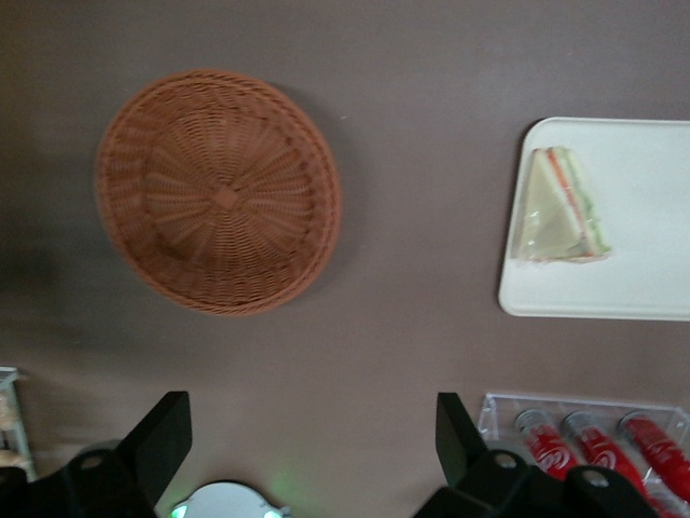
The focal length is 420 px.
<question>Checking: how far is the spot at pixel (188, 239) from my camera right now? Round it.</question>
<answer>The depth is 55 cm.</answer>
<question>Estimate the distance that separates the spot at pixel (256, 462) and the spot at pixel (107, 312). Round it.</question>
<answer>34 cm</answer>
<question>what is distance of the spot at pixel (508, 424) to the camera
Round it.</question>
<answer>That's 66 cm.</answer>
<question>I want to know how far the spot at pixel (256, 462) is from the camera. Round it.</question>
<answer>Roughly 70 cm.</answer>
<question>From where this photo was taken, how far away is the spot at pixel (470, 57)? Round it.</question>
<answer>The camera is 48 cm from the spot at pixel (470, 57).</answer>
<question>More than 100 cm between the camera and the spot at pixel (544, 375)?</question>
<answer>Nope.</answer>
